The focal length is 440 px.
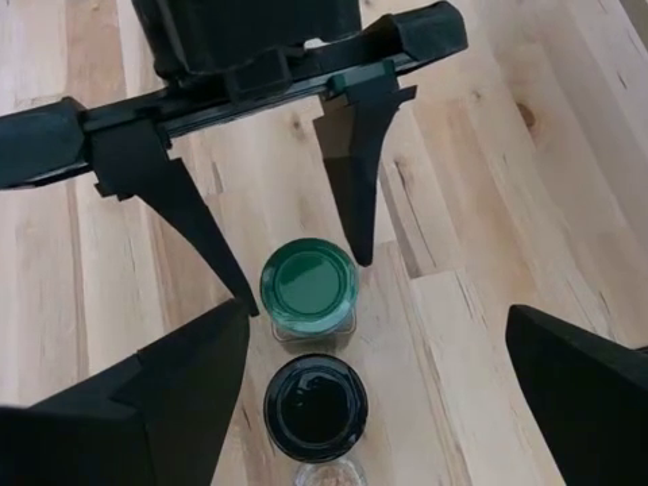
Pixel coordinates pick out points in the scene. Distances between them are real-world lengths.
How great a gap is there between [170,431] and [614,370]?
72 millimetres

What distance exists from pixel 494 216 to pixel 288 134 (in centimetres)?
17.2

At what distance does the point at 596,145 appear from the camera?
34.6cm

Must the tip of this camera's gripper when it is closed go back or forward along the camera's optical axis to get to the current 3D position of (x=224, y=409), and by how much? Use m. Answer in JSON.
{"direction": "back", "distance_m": 0.018}

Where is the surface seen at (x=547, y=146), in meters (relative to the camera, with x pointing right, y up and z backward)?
(0.180, 0.078, -0.345)

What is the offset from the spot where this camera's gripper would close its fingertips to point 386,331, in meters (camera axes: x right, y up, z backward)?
(0.029, -0.041, -0.188)

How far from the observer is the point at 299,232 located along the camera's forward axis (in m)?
0.320

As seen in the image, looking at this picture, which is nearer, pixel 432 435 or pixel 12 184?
pixel 12 184

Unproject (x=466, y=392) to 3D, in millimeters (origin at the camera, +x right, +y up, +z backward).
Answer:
(94, -98, -284)

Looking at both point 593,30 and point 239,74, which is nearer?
point 239,74

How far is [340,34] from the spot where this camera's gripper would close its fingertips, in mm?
77

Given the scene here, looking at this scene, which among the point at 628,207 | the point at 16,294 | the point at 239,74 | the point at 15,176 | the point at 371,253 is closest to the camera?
the point at 15,176

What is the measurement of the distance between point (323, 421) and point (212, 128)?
0.822 feet

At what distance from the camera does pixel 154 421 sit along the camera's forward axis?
2.47 inches

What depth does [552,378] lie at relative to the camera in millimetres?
85

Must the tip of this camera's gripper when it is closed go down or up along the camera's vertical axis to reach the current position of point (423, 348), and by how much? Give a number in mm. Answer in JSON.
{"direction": "down", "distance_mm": 52}

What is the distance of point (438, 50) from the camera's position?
0.173 meters

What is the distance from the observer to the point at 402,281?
1.012 ft

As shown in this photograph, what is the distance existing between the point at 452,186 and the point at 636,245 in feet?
0.471

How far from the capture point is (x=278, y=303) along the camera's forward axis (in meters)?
0.196

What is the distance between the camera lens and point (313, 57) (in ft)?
0.569

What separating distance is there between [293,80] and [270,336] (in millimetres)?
179

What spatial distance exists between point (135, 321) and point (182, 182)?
0.579ft

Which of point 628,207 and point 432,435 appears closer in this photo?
point 432,435

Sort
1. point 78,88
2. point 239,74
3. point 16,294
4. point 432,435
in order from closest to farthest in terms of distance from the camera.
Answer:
point 239,74
point 432,435
point 16,294
point 78,88

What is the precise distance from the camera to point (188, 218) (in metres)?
0.165

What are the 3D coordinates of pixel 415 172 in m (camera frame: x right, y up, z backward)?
(0.071, 0.055, -0.337)
